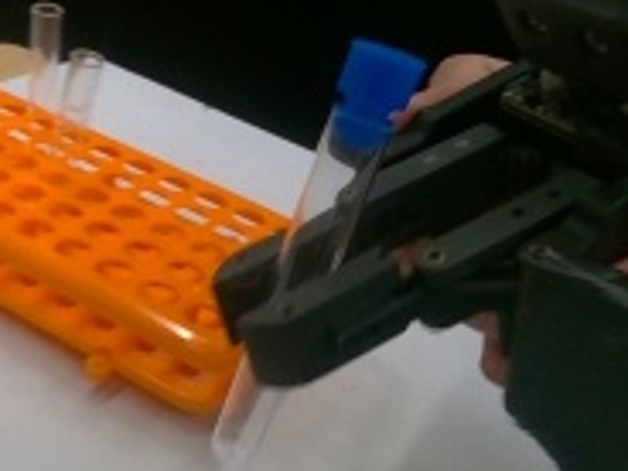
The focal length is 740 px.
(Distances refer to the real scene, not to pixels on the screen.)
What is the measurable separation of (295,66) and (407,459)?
971 millimetres

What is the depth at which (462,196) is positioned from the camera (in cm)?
21.4

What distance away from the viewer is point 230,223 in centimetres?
37.3

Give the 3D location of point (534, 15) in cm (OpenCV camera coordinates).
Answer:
(5.1, -5.2, 19.4)

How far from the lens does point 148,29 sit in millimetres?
1365

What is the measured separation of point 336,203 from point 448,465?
0.673 ft

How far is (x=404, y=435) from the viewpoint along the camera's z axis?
0.350m

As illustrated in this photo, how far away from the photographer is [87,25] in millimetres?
1437

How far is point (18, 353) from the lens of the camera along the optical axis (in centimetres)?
31.7

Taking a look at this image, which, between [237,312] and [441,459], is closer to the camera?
[237,312]

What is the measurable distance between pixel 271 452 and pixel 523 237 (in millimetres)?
173

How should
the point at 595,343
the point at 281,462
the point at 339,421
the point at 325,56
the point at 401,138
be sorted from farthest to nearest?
the point at 325,56 > the point at 339,421 > the point at 281,462 > the point at 401,138 > the point at 595,343

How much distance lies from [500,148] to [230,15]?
112.7cm

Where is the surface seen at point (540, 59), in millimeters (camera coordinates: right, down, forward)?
(56, -45, 209)

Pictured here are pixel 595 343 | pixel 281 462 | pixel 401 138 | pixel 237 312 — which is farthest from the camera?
pixel 281 462

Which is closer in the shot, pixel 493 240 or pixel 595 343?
pixel 595 343

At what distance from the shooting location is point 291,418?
0.337 meters

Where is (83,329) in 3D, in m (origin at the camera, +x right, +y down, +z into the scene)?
(-0.101, 0.041, 0.313)

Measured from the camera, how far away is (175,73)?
53.55 inches

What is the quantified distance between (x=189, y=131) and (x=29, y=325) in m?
0.260

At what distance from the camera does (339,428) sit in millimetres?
341

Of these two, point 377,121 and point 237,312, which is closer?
point 377,121

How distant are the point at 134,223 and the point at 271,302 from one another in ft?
0.617
